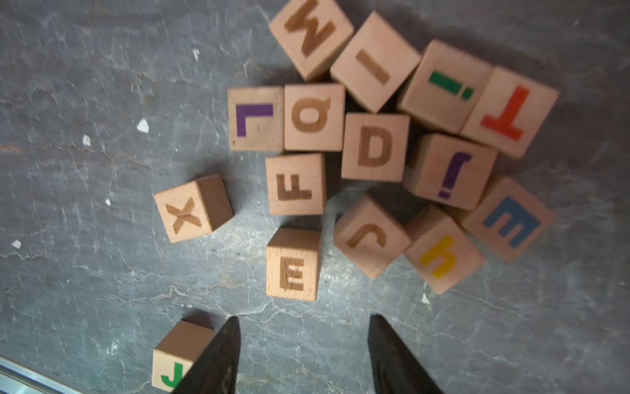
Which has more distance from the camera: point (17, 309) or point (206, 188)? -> Point (17, 309)
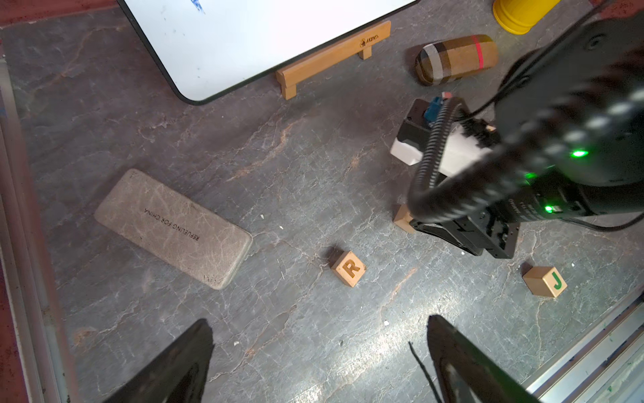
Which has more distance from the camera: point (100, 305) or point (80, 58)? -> Point (80, 58)
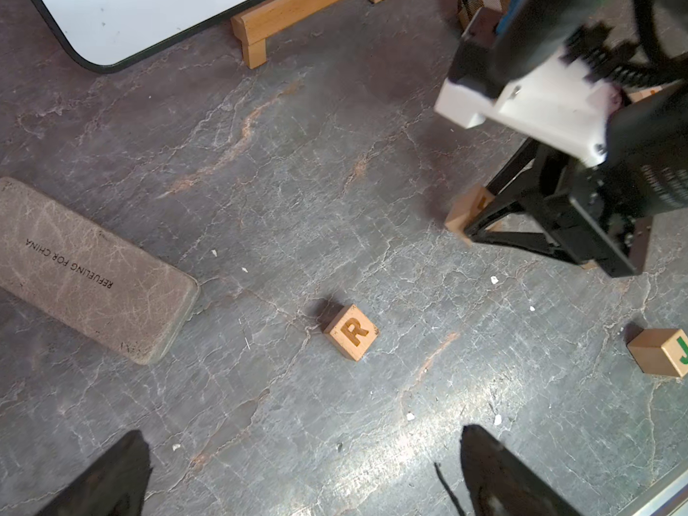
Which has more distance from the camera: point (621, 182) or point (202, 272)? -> Point (202, 272)
